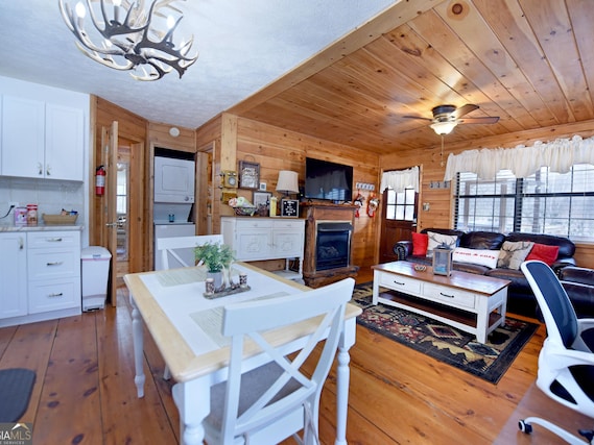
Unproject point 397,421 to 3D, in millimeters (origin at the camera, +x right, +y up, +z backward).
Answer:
(550, -1091, -1491)

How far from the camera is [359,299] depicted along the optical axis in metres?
3.40

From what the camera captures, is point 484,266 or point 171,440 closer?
point 171,440

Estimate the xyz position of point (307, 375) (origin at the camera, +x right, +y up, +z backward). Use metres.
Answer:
(0.07, -1.07, -1.90)

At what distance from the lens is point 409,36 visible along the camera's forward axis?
1919 mm

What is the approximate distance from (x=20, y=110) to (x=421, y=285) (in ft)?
14.1

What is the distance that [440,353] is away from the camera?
2.18 m

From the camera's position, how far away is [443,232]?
444 centimetres

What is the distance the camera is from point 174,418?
1.50m

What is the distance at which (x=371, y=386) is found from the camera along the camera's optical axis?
70.4 inches

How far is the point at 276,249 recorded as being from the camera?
3.86 meters

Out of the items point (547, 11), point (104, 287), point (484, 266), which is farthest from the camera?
point (484, 266)

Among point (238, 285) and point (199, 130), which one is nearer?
point (238, 285)

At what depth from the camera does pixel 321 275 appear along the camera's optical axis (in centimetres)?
424

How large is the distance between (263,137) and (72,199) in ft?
8.23

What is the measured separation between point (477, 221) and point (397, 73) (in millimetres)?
3219

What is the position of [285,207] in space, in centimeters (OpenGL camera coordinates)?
(-17, 22, -413)

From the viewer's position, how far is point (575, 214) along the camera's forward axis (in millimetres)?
3614

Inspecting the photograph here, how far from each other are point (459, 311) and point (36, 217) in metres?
4.64

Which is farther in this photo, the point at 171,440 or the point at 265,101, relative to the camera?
the point at 265,101

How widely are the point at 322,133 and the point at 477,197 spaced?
278 cm

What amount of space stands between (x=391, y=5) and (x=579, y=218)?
3919mm

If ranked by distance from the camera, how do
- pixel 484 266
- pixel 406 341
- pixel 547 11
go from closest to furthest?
pixel 547 11 < pixel 406 341 < pixel 484 266
